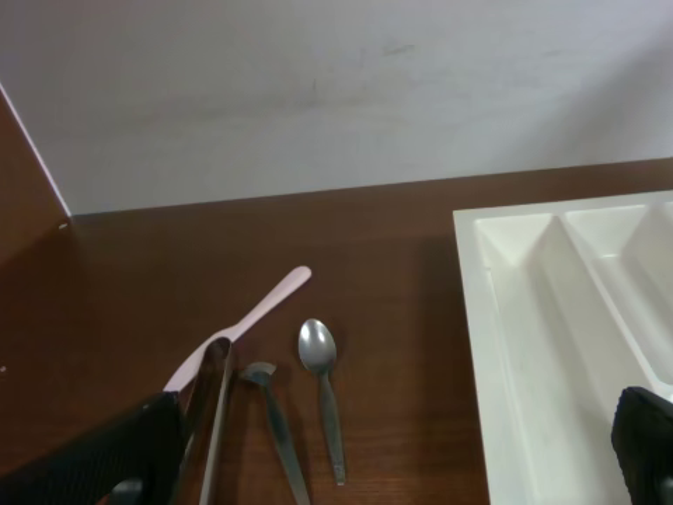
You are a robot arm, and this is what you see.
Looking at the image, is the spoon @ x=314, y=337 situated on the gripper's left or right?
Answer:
left
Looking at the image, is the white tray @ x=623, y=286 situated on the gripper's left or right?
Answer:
right
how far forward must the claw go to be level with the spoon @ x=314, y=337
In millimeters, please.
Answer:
Around 200 millimeters forward.
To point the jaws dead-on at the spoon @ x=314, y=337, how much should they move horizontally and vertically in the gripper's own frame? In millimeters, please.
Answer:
The gripper should go 64 millimeters left and 128 millimeters down.
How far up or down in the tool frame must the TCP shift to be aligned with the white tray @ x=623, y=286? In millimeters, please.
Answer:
Move the gripper 121 millimeters down.
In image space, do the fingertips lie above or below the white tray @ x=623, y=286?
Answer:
The fingertips appear below the white tray @ x=623, y=286 in the image.
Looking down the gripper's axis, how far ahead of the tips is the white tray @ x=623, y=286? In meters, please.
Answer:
That'd be 0.260 meters.
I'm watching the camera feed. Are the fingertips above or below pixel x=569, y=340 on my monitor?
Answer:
In the camera image, the fingertips are below pixel x=569, y=340.
